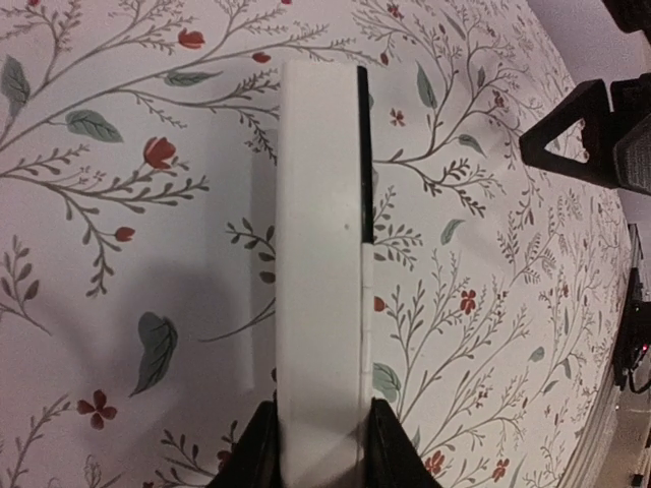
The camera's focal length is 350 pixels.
Could you check which is nearer to the camera, the remote control at 320,253 or point 415,279?
Options: the remote control at 320,253 | point 415,279
the remote control at 320,253

Give an estimate of the distance between point 50,105 and the remote control at 320,253.
Options: 0.072 meters | 0.108 meters
0.108 meters

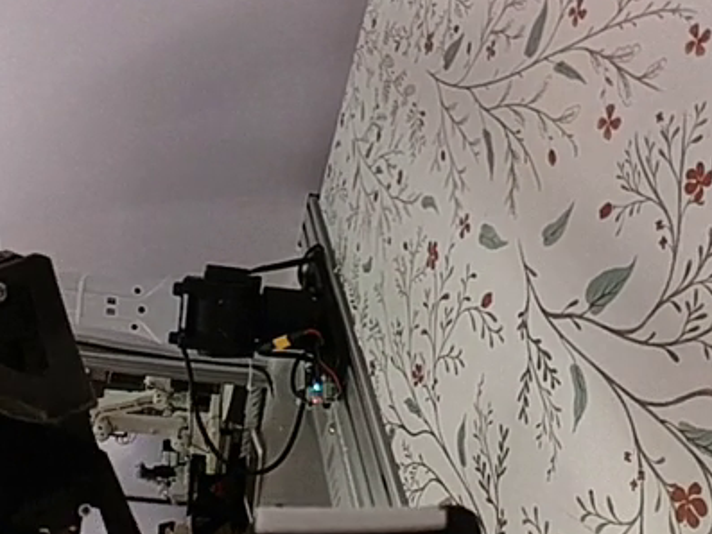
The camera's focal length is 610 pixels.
Could you check which is nearer to the camera, point 253,178 or the remote control at 352,520?
Options: the remote control at 352,520 | point 253,178
the remote control at 352,520

Give an estimate of the distance between the remote control at 352,520 and point 607,493.
Options: 0.037 meters | 0.314 meters | 0.076 meters | 0.154 meters
0.154 meters

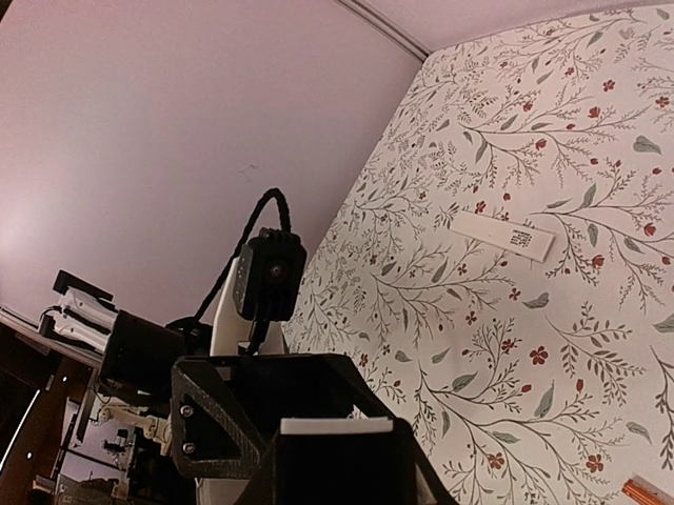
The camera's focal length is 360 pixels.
Could you check which is nearer to the camera, point 228,471 or the dark label at 522,239?
Options: the dark label at 522,239 | point 228,471
point 228,471

Give an estimate of the distance between the dark label at 522,239 and point 547,178.
Options: 0.138 meters | 0.073 meters
0.073 meters

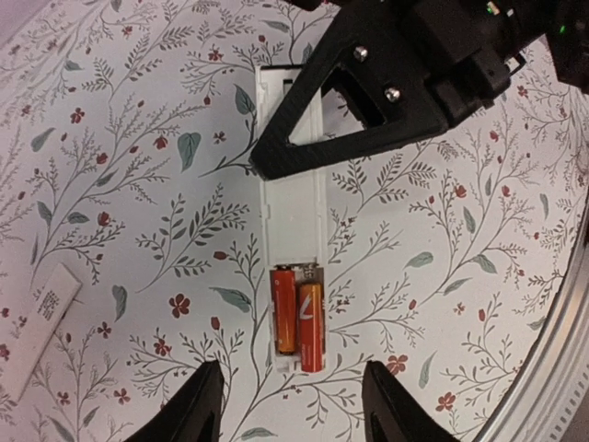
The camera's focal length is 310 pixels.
Could you check which is nearer to the camera, the remote control at 293,222 or the small white labelled cover at 41,322?
Options: the remote control | the small white labelled cover
the remote control

Give an estimate of the distance between point 153,261 and the small white labelled cover at 41,322.
Options: 0.059 meters | 0.514 meters | 0.122 meters | 0.250 meters
0.122 meters

